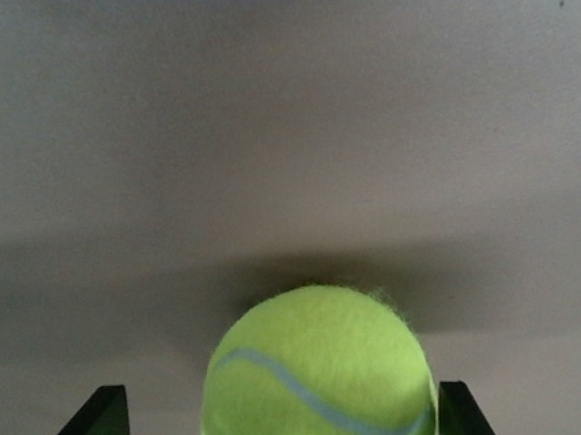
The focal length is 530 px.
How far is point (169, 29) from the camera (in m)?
0.127
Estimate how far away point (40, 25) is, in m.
0.126
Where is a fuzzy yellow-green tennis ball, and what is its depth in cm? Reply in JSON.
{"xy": [320, 416], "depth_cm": 12.5}
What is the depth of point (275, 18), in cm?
12.6
